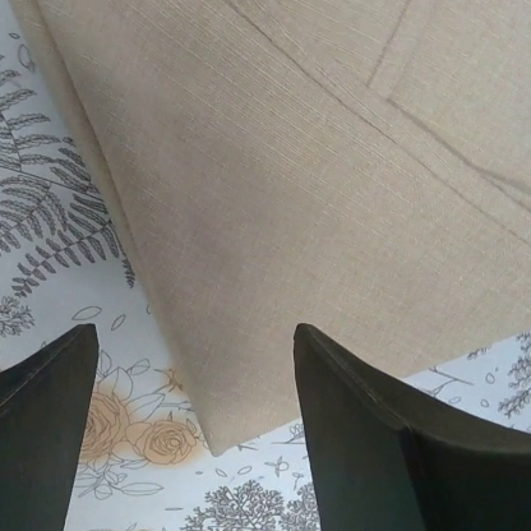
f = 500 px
What's the distance from the claw tips to the beige napkin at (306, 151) in cm? No need to be exact. Format: JSON

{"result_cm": 9}

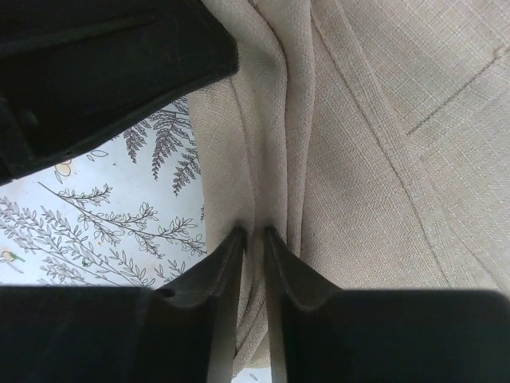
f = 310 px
What's the distance from the claw tips to the beige napkin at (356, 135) in cm? No need to be exact. Format: JSON

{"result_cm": 6}

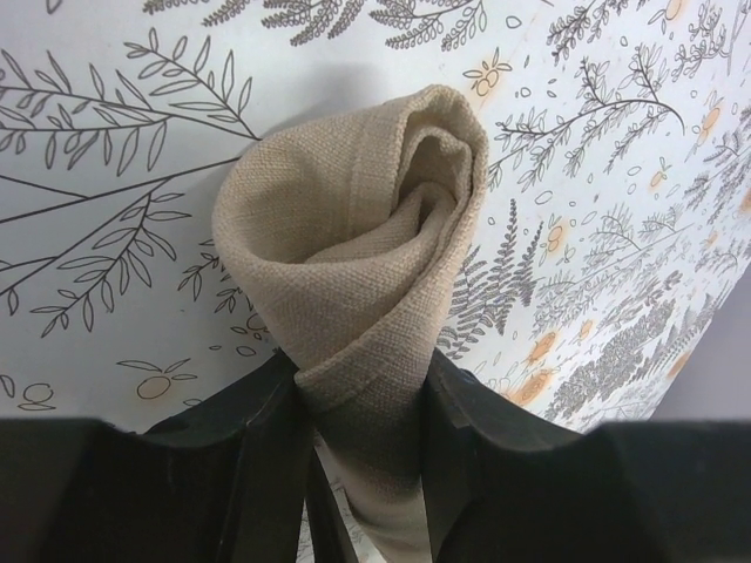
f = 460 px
What's the distance from the claw tips to the beige woven napkin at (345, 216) in cm? No need to be exact. Format: JSON

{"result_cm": 5}

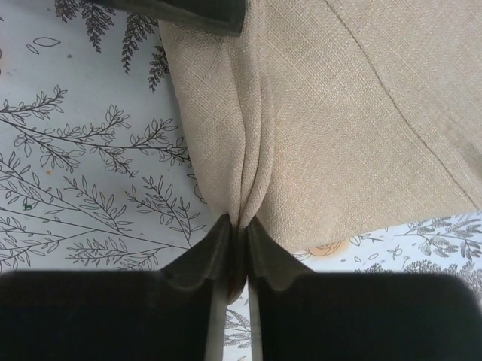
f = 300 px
What's the distance from the claw tips to the beige woven napkin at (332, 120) in cm? No need to be exact. Format: JSON

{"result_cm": 7}

